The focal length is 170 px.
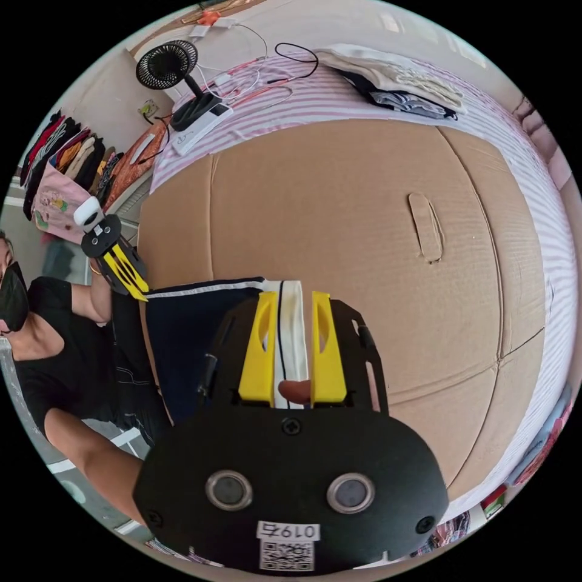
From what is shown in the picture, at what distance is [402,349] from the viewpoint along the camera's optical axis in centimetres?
35.3

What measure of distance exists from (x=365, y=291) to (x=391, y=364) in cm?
19.2

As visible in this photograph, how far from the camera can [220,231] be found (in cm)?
44.8

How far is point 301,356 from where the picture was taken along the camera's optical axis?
0.375m

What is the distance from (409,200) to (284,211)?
0.349 meters

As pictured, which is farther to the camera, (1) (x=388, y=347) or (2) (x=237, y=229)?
(2) (x=237, y=229)

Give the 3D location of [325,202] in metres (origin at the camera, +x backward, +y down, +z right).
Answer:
(-0.396, -0.247, 0.085)

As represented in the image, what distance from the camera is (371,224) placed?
1.227ft

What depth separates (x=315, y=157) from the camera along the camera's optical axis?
0.404 meters

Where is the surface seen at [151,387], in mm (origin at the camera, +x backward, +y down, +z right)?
(-463, 347, -546)

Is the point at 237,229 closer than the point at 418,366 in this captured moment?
No

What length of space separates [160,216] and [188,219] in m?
0.191

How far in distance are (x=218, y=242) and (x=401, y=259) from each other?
0.491 m

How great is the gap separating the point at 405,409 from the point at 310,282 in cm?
43.4

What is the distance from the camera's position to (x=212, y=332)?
0.408m

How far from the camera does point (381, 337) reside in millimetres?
366

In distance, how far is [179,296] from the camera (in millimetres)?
434

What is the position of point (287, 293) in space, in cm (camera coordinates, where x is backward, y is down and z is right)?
(-38.3, -0.8, -1.4)

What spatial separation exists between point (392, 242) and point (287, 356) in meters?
0.372

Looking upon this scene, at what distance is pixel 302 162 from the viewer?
0.411 metres
